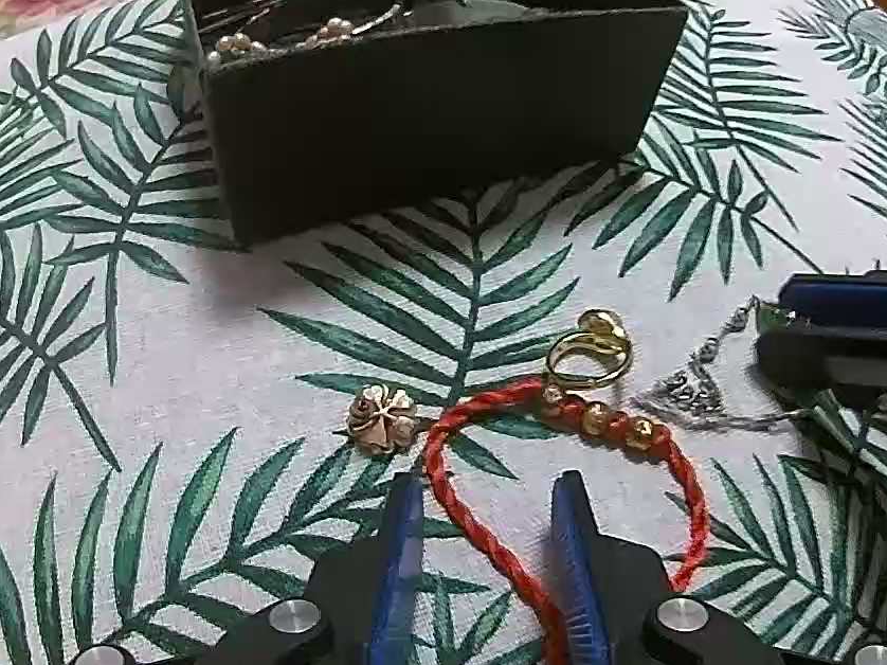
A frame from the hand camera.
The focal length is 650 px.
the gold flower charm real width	1.6 centimetres
